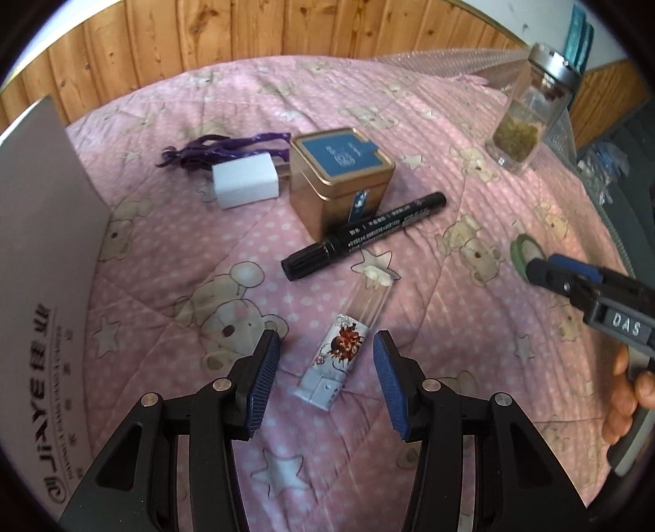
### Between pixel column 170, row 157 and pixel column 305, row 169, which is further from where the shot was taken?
Pixel column 170, row 157.

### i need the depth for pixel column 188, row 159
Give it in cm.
About 17.0 centimeters.

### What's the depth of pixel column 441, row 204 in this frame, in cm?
About 17.6 centimeters.

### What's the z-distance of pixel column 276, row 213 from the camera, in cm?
About 16.3 centimeters.

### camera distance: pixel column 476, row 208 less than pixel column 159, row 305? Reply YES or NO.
NO.

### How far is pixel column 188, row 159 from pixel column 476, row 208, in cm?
About 25.1 centimeters.

